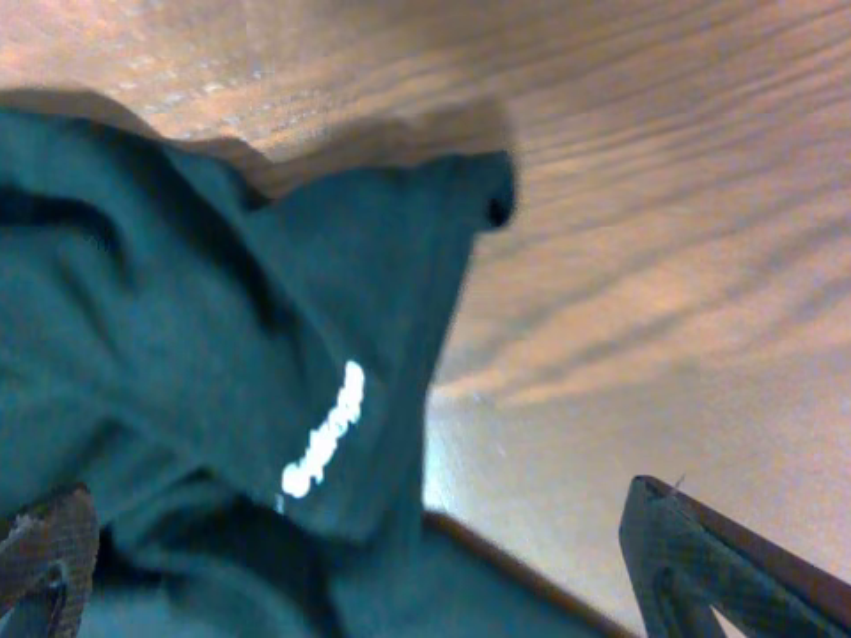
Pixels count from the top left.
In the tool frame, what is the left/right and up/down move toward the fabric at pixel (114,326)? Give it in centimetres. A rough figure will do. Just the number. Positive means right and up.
(-9, -2)
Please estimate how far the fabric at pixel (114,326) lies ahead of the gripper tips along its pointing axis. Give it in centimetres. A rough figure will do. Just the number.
12
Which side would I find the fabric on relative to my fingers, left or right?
left
